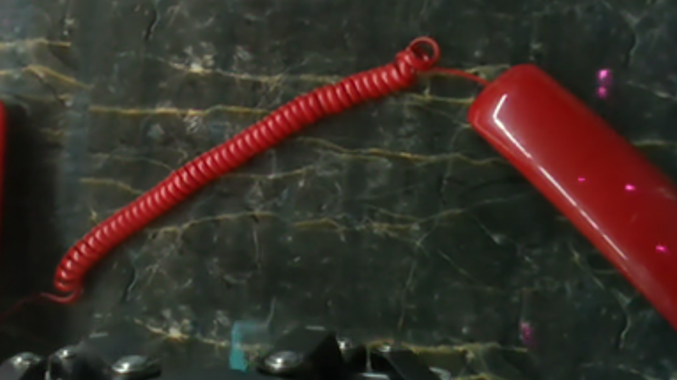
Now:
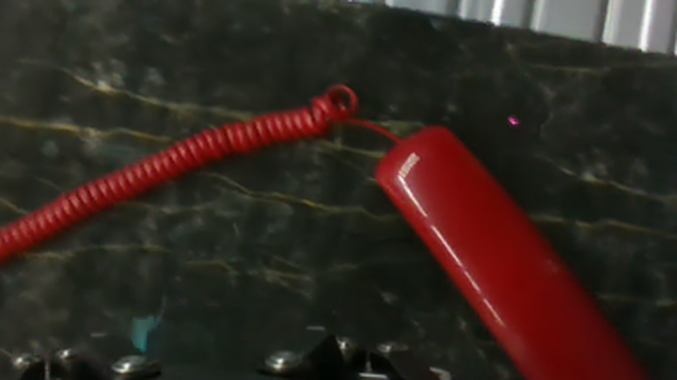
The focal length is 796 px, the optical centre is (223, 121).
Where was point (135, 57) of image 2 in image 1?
[222, 38]
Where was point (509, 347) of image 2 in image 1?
[622, 267]
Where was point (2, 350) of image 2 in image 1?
[136, 321]
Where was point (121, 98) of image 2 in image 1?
[213, 77]
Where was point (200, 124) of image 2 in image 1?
[291, 93]
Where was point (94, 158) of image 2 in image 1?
[196, 135]
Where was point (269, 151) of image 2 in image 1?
[360, 110]
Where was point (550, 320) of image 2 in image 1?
[660, 237]
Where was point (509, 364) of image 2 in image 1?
[625, 288]
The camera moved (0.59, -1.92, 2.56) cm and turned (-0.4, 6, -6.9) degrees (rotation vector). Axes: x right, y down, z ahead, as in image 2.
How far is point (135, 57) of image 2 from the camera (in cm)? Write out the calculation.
Match in image 1: (222, 38)
Lens distortion: small
Corrected for the turn = (222, 38) rotated by (0.4, -6, 6.9) degrees = (149, 27)
Shift in y = 27 - 57 = -30 px
Pixels from centre = 27 - 121 = -94 px
Depth = (focal length * move down - pixels from centre * move ahead) / shift = (796 * (-1.92) - (-94) * 2.56) / (-30) = (-1528.32 - (-240.64)) / (-30) = -1287.68 / (-30) = 42.9 cm
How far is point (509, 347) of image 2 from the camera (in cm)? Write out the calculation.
Match in image 1: (622, 267)
Lens distortion: small
Corrected for the turn = (622, 267) rotated by (0.4, -6, 6.9) degrees = (503, 295)
Shift in y = 295 - 347 = -52 px
Pixels from centre = 295 - 121 = 174 px
Depth = (focal length * move down - pixels from centre * move ahead) / shift = (796 * (-1.92) - 174 * 2.56) / (-52) = (-1528.32 - 445.44) / (-52) = -1973.76 / (-52) = 38.0 cm
